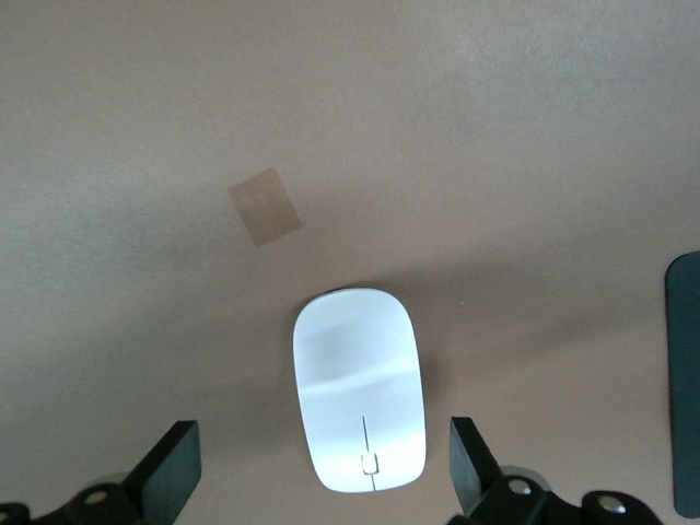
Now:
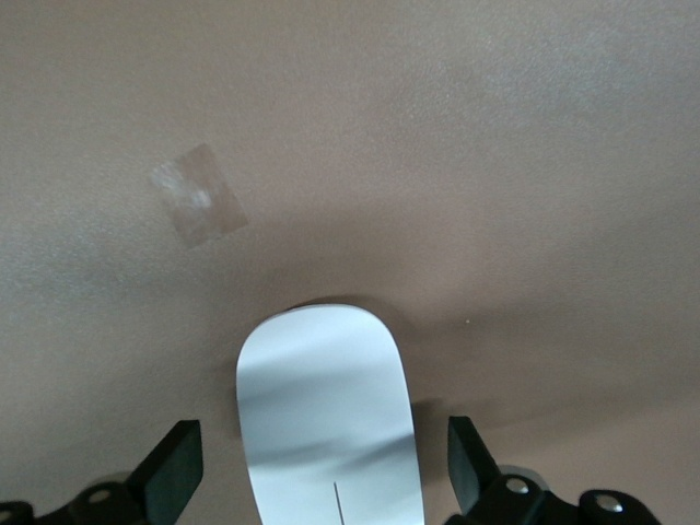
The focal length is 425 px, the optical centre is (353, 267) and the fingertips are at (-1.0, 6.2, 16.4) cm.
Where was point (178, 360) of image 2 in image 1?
[245, 327]
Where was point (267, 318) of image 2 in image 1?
[314, 298]
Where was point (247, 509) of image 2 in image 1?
[296, 423]
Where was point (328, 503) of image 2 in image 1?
[356, 427]
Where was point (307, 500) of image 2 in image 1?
[342, 426]
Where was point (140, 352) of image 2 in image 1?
[216, 321]
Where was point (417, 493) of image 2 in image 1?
[420, 413]
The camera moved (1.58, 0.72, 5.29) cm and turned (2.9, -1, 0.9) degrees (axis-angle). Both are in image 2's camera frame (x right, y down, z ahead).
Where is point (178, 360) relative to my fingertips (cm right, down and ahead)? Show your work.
In image 1: (245, 327)
Lens distortion: small
Corrected for the turn = (245, 327) rotated by (-2.9, 1, -0.9) degrees = (253, 350)
Parallax in x = 253 - 178 = 75 px
Pixels from centre = 253 - 353 = -100 px
Depth = (focal length * move right - pixels from centre * move ahead) / parallax = (425 * 1.58 - (-100) * 5.29) / 75 = (671.5 - (-529)) / 75 = 1200.5 / 75 = 16.0 cm
Right of the camera = (x - centre x) * depth / focal length = (178 - 353) * 16.0 / 425 = -6.6 cm
Down from the camera = (y - centre y) * depth / focal length = (360 - 267) * 16.0 / 425 = 3.5 cm
From the fingertips = (right, down, depth) - fingertips = (-6.6, 3.5, 16.0) - (-1.0, 6.2, 16.4) = (-5.6, -2.7, -0.4) cm
Between the fingers? no
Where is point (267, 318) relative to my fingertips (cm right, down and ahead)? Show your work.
In image 1: (314, 298)
Lens distortion: small
Corrected for the turn = (314, 298) rotated by (-2.9, 1, -0.9) degrees = (322, 320)
Parallax in x = 322 - 267 = 55 px
Pixels from centre = 322 - 353 = -31 px
Depth = (focal length * move right - pixels from centre * move ahead) / parallax = (425 * 1.58 - (-31) * 5.29) / 55 = (671.5 - (-163.99)) / 55 = 835.49 / 55 = 15.2 cm
Right of the camera = (x - centre x) * depth / focal length = (267 - 353) * 15.2 / 425 = -3.1 cm
Down from the camera = (y - centre y) * depth / focal length = (318 - 267) * 15.2 / 425 = 1.8 cm
From the fingertips = (right, down, depth) - fingertips = (-3.1, 1.8, 15.2) - (-1.0, 6.2, 16.4) = (-2.1, -4.4, -1.2) cm
Between the fingers? no
